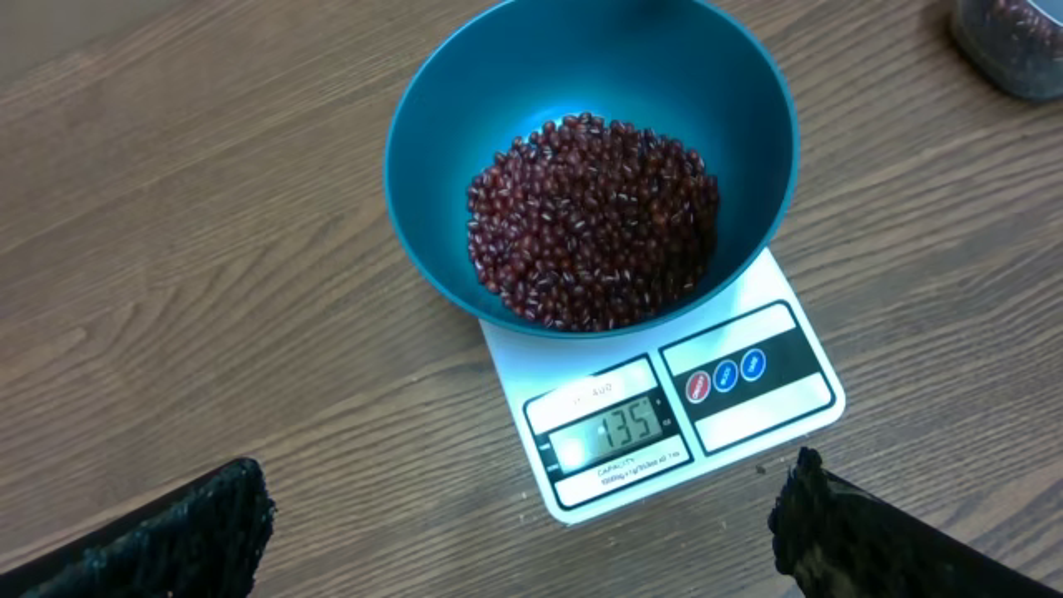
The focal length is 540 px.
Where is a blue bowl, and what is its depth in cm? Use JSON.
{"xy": [655, 63], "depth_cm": 26.6}
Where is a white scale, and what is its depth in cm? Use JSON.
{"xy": [643, 407], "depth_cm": 26.4}
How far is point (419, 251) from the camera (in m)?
0.221
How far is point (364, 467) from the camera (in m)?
0.293
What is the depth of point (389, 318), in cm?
32.0
